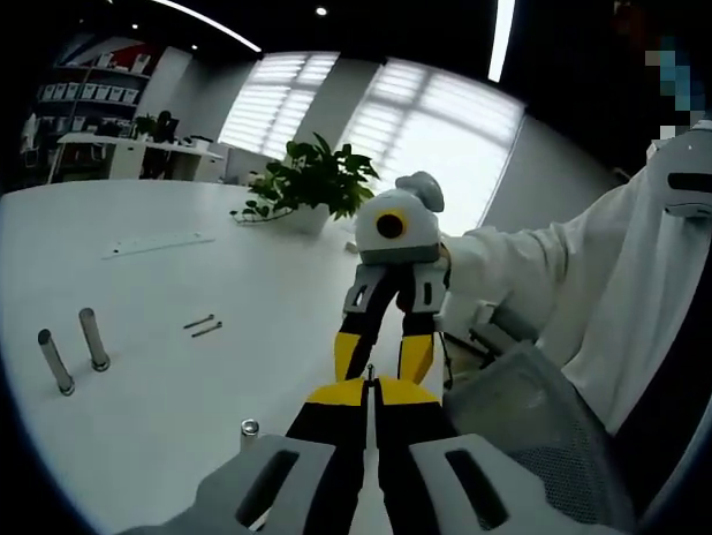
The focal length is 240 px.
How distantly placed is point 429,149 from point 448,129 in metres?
0.331

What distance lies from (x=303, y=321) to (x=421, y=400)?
329 millimetres

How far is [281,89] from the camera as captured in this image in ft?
9.524

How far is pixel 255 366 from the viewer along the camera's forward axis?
0.258 m

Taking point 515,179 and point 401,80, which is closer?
point 515,179

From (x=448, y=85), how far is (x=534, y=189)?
1.507 metres

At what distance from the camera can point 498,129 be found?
1961mm

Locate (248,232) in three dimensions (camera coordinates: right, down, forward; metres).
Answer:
(-0.310, -0.101, 0.644)

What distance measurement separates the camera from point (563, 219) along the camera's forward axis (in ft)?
5.977

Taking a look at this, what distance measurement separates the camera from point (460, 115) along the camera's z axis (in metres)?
2.082

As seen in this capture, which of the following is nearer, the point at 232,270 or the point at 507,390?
the point at 507,390

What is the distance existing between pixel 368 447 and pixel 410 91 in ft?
10.077

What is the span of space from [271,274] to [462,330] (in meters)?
2.346

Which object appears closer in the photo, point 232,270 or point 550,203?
point 232,270

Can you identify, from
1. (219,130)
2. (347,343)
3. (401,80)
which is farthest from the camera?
(219,130)

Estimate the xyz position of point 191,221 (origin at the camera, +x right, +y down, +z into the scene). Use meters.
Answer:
(-0.439, -0.122, 0.530)

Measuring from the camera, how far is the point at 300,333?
354 mm

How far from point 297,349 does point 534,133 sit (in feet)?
9.701

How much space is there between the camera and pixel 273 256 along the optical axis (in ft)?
1.881

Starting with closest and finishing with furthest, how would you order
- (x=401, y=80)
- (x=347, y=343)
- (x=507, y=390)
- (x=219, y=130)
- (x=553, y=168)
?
(x=347, y=343) → (x=507, y=390) → (x=553, y=168) → (x=401, y=80) → (x=219, y=130)

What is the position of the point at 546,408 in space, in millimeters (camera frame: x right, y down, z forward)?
(224, 168, 182)

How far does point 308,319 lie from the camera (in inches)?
15.65

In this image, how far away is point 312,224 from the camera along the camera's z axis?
85.7 cm
